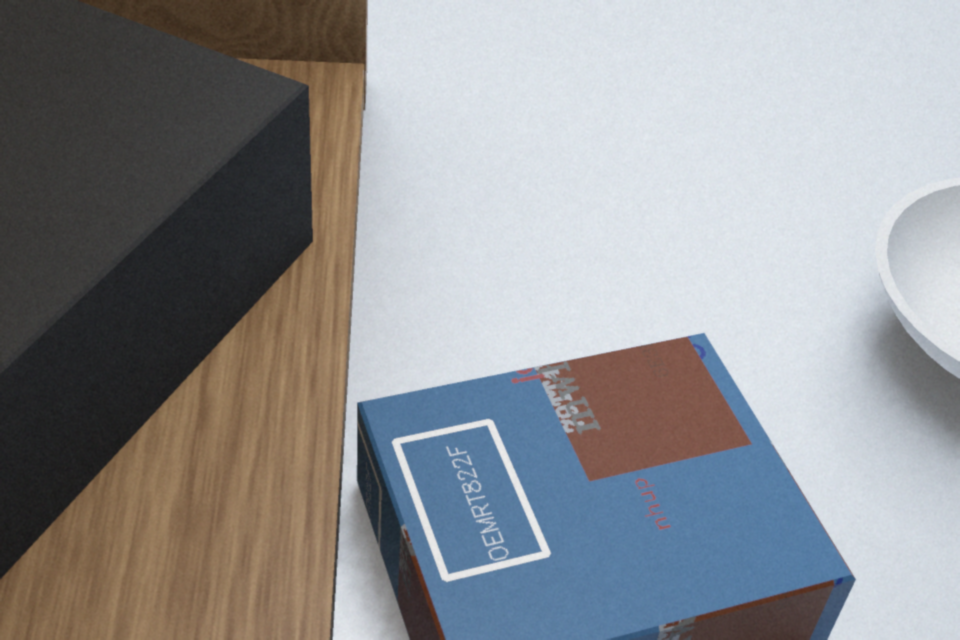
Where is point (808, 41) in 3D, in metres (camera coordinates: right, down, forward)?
(0.111, -0.094, 0.451)

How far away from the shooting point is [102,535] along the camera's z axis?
27.1cm

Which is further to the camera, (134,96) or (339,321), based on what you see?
(339,321)

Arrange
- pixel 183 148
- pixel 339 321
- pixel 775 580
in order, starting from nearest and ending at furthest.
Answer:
pixel 775 580 < pixel 183 148 < pixel 339 321

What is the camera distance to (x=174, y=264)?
0.912ft

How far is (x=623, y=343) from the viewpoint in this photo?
0.344 metres

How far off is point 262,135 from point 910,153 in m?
0.216

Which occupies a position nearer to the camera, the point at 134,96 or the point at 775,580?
the point at 775,580

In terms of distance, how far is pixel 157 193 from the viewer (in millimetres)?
272

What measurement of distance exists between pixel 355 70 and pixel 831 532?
19.0cm

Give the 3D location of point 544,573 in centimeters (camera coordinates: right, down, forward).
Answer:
(1.3, 4.9, 25.8)

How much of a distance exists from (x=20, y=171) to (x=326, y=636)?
0.114 metres

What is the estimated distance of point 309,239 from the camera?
0.335 metres

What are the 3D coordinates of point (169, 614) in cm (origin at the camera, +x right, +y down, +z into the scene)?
(-6.1, 5.7, 26.0)

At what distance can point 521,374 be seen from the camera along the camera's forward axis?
0.295 meters

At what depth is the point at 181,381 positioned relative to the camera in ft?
0.985

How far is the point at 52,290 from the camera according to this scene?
251 millimetres

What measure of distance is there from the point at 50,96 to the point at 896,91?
0.890ft

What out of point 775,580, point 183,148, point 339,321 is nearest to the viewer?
point 775,580

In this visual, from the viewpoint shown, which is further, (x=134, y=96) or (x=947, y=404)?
(x=947, y=404)

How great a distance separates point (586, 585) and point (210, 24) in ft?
0.692

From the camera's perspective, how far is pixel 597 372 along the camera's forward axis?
0.973 feet
